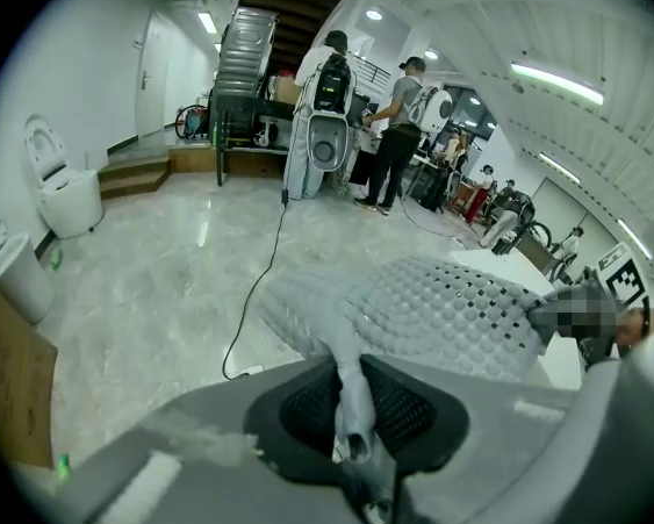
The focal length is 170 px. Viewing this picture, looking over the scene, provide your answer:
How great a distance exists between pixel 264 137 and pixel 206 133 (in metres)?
1.196

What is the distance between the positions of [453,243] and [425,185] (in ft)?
4.941

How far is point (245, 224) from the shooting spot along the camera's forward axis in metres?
1.220

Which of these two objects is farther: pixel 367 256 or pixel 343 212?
pixel 343 212

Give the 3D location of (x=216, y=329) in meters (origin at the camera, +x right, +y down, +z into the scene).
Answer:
(-0.473, 0.282, 0.664)

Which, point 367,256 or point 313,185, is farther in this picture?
point 313,185

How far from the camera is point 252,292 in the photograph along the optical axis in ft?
2.775

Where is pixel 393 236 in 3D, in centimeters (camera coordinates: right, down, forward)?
(65.8, -25.9, 165.8)

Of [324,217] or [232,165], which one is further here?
[232,165]

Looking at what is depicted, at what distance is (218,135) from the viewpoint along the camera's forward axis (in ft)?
4.131

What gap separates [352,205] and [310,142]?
912 millimetres

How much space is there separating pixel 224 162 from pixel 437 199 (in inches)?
136.86

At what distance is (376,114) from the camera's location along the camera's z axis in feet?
4.433

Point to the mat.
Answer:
(437, 311)

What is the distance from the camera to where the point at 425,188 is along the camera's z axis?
2.936 m

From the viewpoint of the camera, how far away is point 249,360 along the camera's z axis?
2.011ft

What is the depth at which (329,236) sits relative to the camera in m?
1.362

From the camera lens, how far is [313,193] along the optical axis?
69.17 inches
